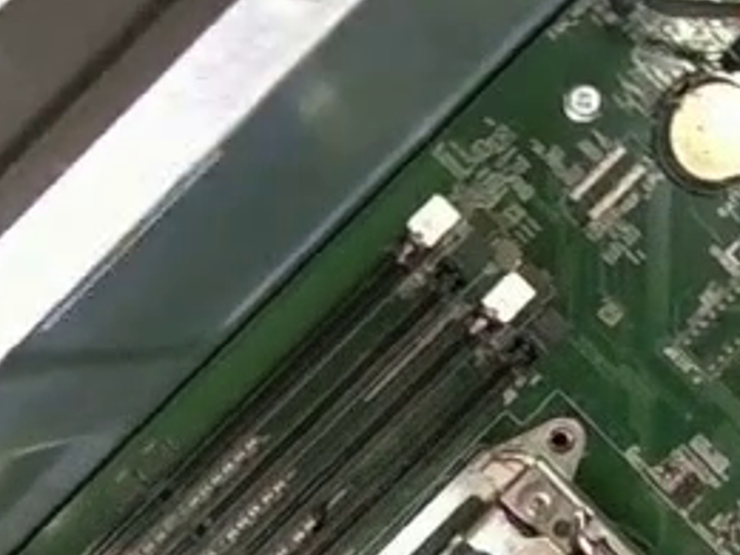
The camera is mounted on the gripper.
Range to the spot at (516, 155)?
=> About 23.4 cm.
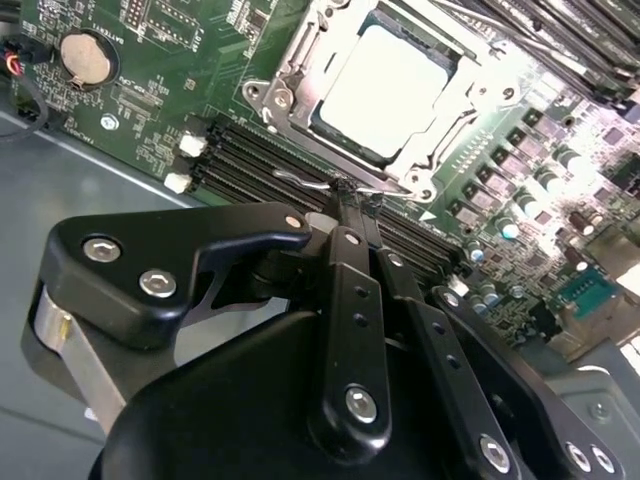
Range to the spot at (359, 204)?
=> About 15.5 cm.
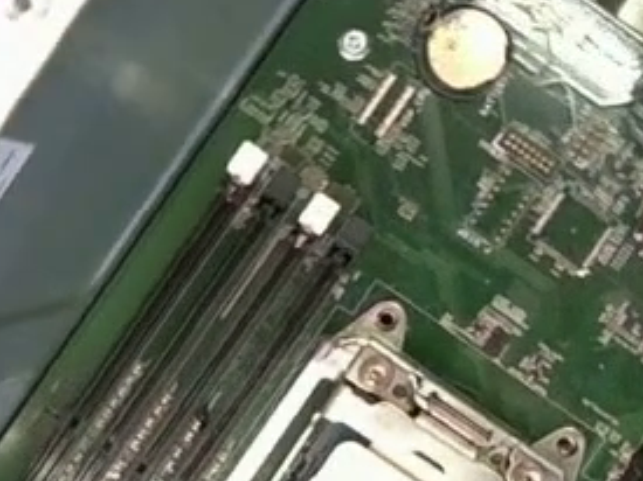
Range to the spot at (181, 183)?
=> About 23.3 cm.
